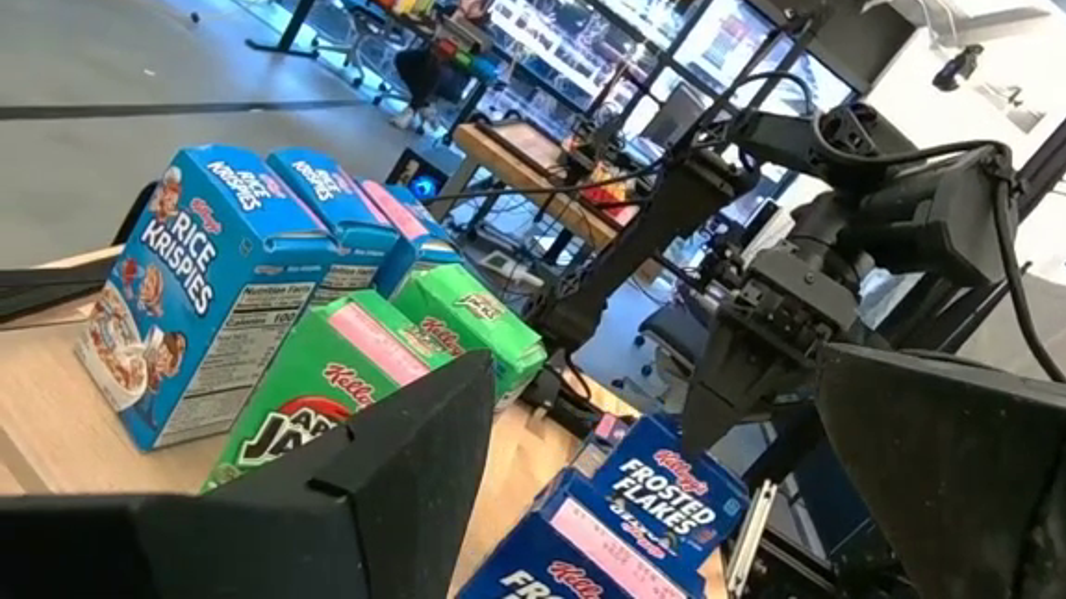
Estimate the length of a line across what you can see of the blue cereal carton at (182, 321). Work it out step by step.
Physical size ≈ 13.0 cm
Opposite edges: (122, 418), (274, 177)
Size in pixels = sqrt((274 - 122)^2 + (418 - 177)^2) = 285 px
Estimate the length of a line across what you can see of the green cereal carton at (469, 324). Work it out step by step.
Physical size ≈ 7.8 cm
Opposite edges: (417, 271), (527, 382)
Size in pixels = sqrt((527 - 417)^2 + (382 - 271)^2) = 156 px
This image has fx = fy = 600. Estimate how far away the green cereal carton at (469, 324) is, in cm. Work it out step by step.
Distance = focal length * physical size / size in pixels = 600 * 7.8 / 156 = 30.0 cm
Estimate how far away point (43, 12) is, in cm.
264.1
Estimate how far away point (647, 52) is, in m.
4.50
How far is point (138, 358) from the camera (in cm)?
26.5
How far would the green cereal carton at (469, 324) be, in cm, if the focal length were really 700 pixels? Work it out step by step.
Distance = focal length * physical size / size in pixels = 700 * 7.8 / 156 = 35.0 cm
